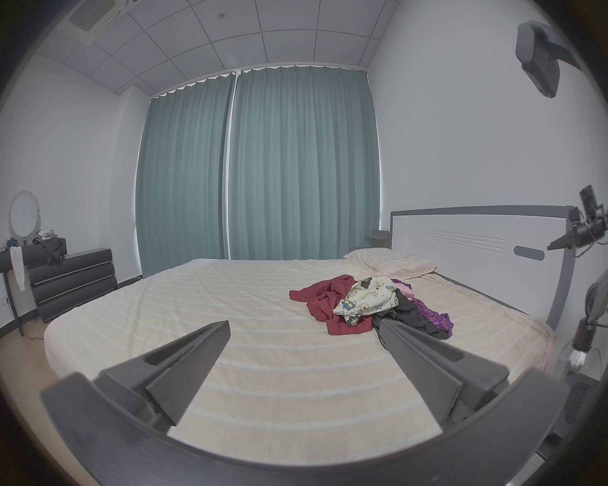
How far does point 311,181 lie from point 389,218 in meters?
0.942

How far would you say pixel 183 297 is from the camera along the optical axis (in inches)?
27.40

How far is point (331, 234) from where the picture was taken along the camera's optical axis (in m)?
1.873

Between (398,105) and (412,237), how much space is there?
1.299 meters

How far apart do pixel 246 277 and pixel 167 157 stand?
2132 millimetres

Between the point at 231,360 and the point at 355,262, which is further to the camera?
the point at 355,262

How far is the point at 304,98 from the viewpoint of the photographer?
5.351ft

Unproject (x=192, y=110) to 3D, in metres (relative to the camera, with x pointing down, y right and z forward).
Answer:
(-1.810, -1.525, 1.596)

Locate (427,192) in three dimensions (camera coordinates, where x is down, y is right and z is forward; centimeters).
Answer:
(-37.4, 92.5, 101.0)

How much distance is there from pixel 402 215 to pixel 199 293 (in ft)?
5.329

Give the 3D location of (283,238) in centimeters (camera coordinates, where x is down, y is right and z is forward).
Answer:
(-5.1, -22.5, 185.6)

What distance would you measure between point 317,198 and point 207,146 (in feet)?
4.969

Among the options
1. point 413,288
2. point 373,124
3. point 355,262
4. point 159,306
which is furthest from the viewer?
point 373,124

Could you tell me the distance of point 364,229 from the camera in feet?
6.305

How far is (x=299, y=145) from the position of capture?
1719 millimetres

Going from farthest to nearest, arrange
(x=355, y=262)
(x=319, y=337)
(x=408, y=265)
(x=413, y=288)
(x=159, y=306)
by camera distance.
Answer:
1. (x=355, y=262)
2. (x=408, y=265)
3. (x=413, y=288)
4. (x=159, y=306)
5. (x=319, y=337)

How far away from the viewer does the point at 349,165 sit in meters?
1.774

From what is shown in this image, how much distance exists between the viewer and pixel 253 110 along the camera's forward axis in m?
1.640

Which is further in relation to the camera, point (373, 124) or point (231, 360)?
point (373, 124)

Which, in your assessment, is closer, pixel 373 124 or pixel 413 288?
pixel 413 288

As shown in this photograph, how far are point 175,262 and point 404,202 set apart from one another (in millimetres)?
2796

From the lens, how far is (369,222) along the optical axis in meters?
1.904

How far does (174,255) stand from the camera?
1.871m
